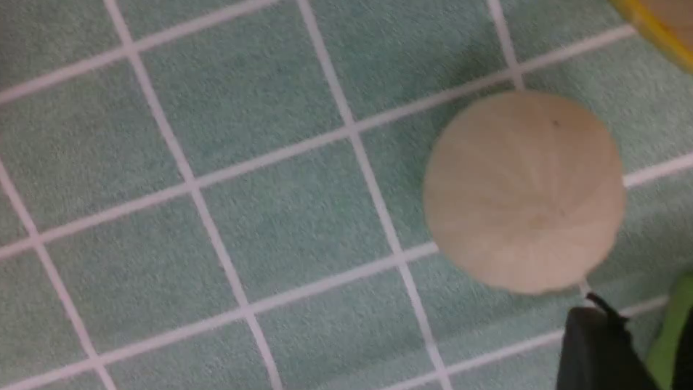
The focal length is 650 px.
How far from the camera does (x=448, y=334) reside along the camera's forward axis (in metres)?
0.196

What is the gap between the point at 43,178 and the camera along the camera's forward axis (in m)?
0.191

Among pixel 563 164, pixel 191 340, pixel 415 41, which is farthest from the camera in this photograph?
pixel 191 340

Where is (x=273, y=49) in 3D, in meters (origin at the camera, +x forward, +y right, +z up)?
(0.179, -0.020, 0.040)

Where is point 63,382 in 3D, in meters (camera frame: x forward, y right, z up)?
(0.205, -0.085, -0.056)

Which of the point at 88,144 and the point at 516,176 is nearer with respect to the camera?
the point at 516,176

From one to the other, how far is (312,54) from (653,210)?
10.6cm

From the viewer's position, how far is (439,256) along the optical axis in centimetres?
19.0

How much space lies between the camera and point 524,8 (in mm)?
174

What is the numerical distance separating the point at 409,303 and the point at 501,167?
58mm

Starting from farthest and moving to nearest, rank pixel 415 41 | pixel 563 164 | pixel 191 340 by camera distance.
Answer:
pixel 191 340 → pixel 415 41 → pixel 563 164

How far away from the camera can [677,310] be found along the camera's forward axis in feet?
0.594

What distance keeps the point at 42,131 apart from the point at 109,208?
2.7 centimetres

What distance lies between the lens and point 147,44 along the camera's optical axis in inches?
7.13

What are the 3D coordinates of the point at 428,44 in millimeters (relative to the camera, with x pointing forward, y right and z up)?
(177, 22, 41)

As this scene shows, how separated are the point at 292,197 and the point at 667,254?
0.362ft

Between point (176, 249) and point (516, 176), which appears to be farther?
point (176, 249)

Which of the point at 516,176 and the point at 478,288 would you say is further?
the point at 478,288

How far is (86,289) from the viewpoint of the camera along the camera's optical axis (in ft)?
0.649

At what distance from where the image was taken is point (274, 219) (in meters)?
0.190

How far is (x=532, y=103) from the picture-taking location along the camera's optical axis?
0.158 meters

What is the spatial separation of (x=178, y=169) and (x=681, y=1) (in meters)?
0.135
